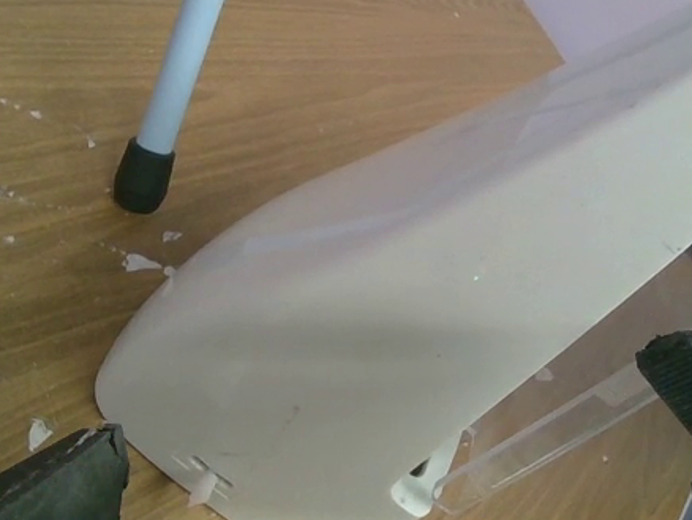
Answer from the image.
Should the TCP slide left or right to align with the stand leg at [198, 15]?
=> left
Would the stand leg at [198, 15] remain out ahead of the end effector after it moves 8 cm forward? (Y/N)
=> Y
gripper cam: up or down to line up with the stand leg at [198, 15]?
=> up
